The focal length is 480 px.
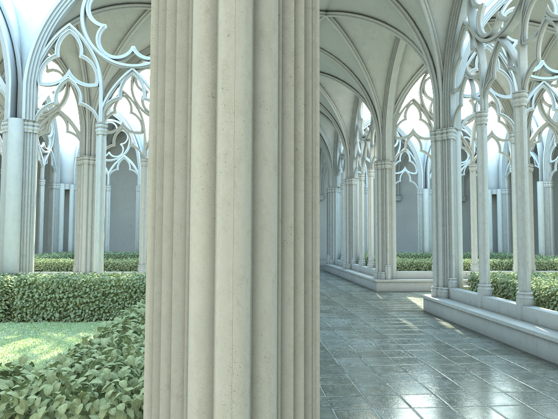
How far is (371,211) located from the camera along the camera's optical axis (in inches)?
669

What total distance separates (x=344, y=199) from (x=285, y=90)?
18266mm

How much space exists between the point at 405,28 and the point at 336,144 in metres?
11.7

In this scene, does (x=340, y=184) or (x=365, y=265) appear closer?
(x=365, y=265)

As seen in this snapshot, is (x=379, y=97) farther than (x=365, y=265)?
No

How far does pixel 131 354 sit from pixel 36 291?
23.5ft

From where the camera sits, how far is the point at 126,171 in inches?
1073

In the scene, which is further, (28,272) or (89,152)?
(89,152)

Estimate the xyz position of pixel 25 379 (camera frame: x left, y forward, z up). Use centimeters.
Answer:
(153, 291, -102)

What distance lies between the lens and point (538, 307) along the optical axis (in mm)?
7547

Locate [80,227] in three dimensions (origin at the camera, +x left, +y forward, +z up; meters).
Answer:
(5.93, 14.44, -0.55)

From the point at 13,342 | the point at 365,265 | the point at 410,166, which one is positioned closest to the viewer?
the point at 13,342

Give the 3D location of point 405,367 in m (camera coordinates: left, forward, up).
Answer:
(-1.62, 6.22, -2.03)

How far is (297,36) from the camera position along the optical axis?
196 centimetres

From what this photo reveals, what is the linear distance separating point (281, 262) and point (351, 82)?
15.1 m

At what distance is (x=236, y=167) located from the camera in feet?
5.56

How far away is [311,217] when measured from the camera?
197cm

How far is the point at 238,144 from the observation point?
5.58ft

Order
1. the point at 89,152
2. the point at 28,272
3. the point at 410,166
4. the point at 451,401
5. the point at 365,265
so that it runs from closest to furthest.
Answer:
the point at 451,401 < the point at 28,272 < the point at 89,152 < the point at 365,265 < the point at 410,166

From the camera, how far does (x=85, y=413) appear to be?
7.62 feet

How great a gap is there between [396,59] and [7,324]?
39.6ft

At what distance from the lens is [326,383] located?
18.1 feet

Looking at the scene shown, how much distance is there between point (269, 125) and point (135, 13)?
12942 millimetres
